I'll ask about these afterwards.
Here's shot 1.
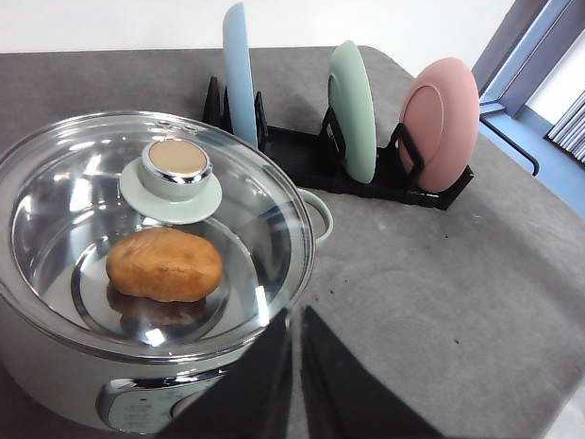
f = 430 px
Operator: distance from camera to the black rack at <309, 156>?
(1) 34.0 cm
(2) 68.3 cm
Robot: 2
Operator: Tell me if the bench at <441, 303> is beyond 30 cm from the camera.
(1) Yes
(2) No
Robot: 1
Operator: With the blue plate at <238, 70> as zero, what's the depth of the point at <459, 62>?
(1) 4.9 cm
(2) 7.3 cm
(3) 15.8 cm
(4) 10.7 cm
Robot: 4
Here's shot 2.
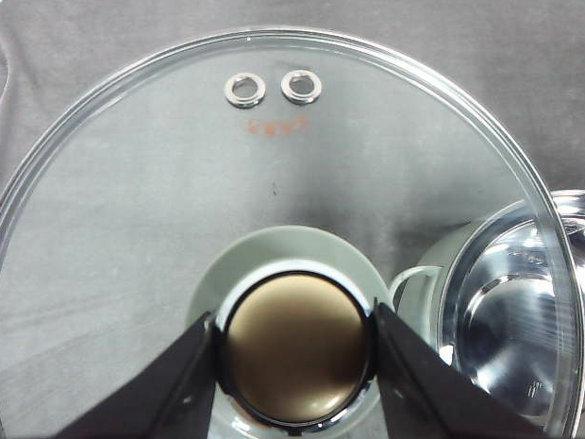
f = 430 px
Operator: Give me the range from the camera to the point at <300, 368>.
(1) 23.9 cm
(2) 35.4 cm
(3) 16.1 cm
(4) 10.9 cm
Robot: 4
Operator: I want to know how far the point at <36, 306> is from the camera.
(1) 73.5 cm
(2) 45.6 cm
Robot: 2
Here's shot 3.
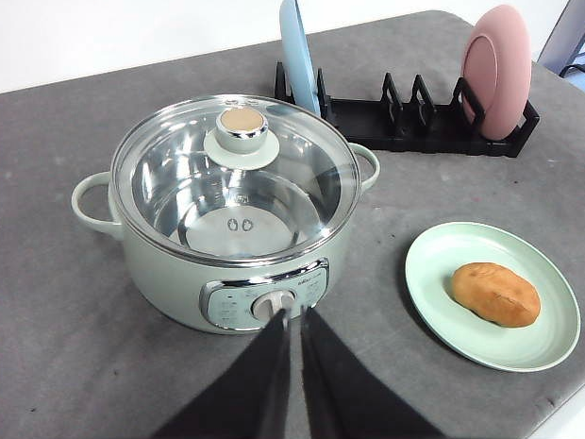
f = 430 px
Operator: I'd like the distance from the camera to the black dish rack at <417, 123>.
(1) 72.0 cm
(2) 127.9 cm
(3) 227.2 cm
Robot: 1
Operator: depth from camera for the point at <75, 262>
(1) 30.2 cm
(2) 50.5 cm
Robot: 2
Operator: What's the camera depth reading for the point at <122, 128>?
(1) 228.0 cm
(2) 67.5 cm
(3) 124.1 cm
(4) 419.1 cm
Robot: 2
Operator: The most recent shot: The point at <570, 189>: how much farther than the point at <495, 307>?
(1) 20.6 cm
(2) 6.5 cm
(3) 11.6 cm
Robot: 1
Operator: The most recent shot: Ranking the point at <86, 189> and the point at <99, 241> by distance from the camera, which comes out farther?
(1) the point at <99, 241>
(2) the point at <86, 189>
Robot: 1
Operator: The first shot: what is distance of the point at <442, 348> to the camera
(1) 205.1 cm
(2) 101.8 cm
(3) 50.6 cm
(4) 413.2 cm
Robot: 3
